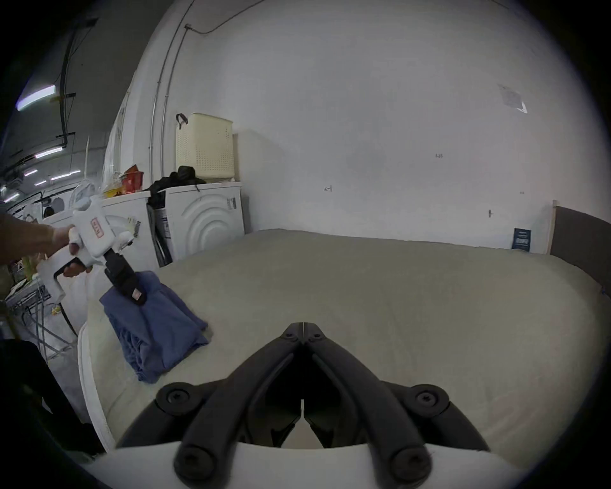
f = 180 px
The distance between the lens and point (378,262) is 59.1 cm.
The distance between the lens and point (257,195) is 126.3 cm.
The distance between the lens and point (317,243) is 87.1 cm.
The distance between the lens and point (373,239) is 90.5 cm.
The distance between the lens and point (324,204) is 107.5 cm.
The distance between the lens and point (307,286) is 46.4 cm.
